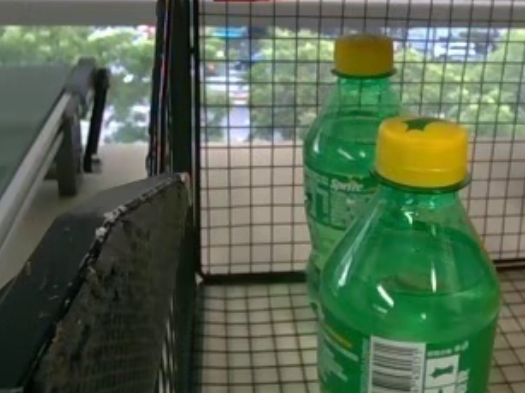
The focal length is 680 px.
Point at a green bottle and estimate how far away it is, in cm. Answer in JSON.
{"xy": [409, 287], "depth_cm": 21.3}
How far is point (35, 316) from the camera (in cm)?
6.2
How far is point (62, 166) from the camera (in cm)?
52.0
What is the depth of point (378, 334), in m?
0.214
